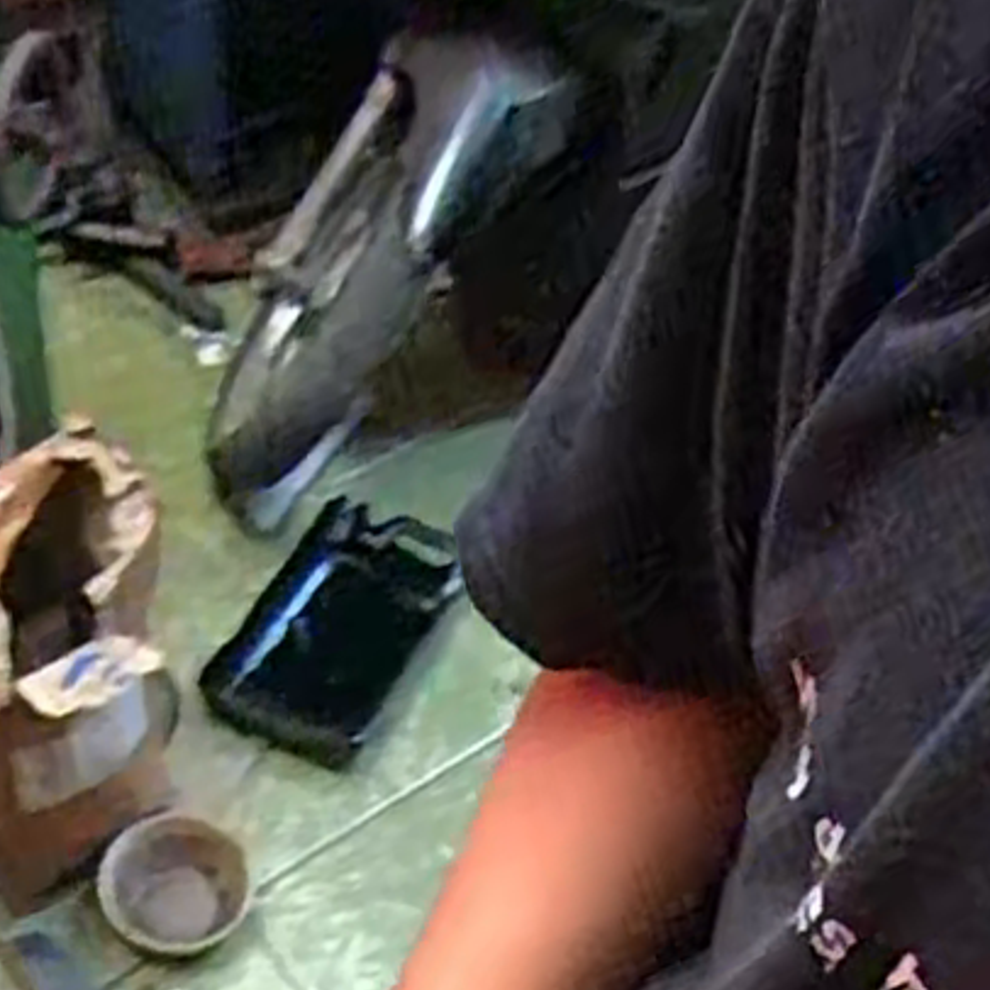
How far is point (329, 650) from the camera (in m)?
1.768
